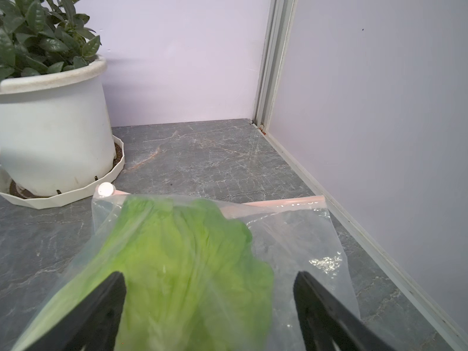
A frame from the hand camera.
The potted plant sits 18.0 centimeters from the camera.
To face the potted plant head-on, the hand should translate 17.6 centimeters to the left and 9.1 centimeters up.
